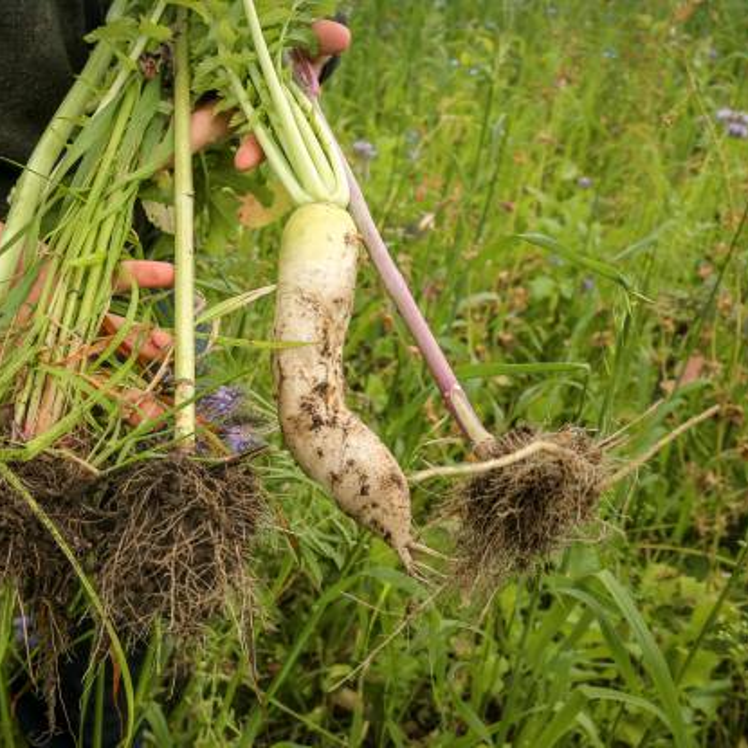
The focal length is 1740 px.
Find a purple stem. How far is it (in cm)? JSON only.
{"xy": [397, 282], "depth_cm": 103.1}
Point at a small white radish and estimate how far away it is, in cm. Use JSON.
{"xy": [325, 383], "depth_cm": 101.2}
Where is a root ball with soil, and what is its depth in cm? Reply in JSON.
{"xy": [523, 503], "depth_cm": 102.8}
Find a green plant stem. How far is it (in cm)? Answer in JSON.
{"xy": [182, 240], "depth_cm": 100.6}
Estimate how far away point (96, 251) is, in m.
1.022
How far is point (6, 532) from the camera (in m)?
0.949
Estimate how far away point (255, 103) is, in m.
1.058
